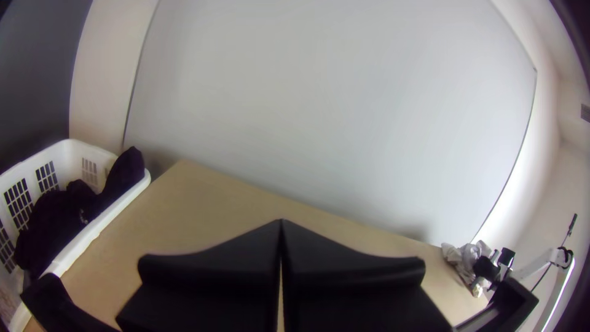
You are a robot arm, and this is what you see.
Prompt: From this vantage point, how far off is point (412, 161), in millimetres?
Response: 677 mm

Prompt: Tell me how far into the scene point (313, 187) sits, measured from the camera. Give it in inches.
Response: 29.0 in

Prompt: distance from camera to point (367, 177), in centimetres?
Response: 71.1 cm

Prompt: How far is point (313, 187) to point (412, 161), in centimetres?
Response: 38.9 cm

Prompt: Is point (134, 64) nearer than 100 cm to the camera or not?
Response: Yes

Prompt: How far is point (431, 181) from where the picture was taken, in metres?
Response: 0.700 m

